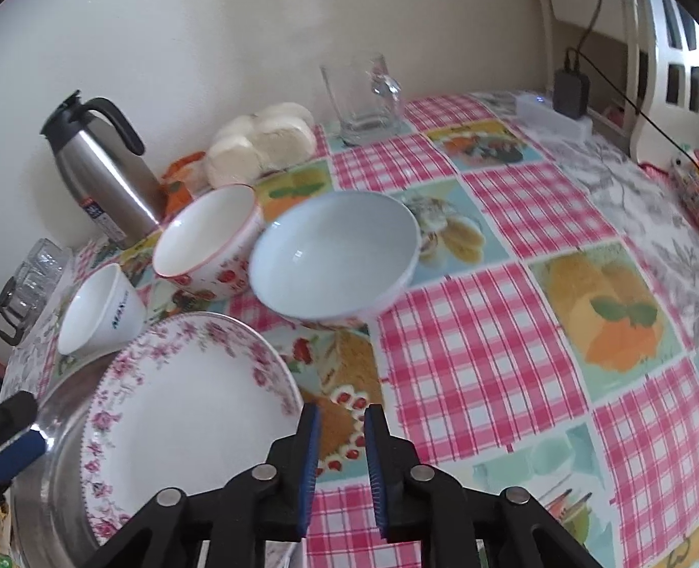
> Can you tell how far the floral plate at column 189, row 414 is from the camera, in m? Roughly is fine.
Approx. 0.17 metres.
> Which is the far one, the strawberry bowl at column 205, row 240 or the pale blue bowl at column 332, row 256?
The strawberry bowl.
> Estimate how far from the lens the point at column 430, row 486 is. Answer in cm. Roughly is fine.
Approx. 6 centimetres.
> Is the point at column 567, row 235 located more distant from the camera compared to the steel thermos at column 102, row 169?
No.
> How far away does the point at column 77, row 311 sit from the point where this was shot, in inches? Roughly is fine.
Approx. 11 inches.
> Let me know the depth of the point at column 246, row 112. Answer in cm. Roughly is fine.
Approx. 47 centimetres.
